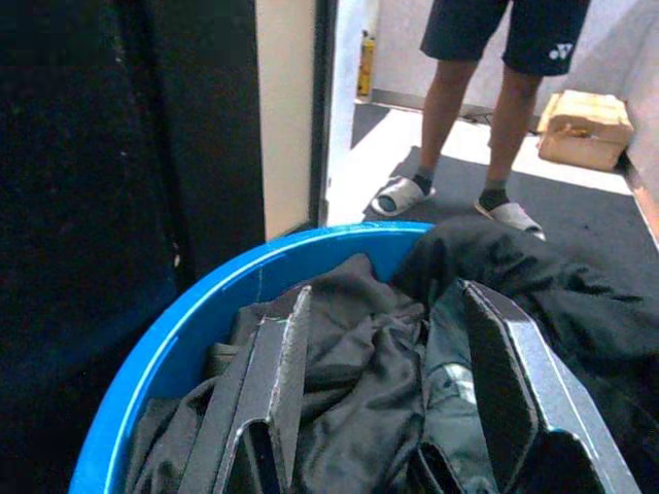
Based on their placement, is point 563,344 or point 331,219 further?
point 331,219

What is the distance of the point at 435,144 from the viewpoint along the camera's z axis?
129.2 centimetres

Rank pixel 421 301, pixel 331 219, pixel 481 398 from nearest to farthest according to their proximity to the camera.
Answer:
pixel 481 398, pixel 421 301, pixel 331 219

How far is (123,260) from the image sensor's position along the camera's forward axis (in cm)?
21.2

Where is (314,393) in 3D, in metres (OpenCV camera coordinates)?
(-0.010, 0.081, 0.235)

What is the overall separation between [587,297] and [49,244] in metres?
0.288

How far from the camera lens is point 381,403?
23.3 cm

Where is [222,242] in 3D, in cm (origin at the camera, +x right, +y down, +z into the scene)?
(-8.1, -0.5, 31.1)

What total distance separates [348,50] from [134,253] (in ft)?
3.286

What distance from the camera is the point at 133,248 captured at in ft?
0.709

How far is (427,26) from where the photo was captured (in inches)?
43.70

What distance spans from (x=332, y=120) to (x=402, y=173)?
1.844 ft

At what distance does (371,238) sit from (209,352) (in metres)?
0.133

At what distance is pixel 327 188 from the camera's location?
1195 mm

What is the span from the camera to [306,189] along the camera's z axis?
1129 mm

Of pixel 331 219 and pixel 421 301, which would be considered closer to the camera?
pixel 421 301

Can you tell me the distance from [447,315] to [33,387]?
0.240 m

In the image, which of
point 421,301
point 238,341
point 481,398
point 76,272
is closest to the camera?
point 481,398

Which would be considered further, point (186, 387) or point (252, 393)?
point (186, 387)

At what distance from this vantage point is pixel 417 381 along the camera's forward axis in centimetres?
24.7

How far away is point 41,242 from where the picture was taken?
0.572ft

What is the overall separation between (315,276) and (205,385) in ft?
0.365

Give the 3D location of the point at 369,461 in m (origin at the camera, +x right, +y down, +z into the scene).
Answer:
(0.018, 0.104, 0.206)
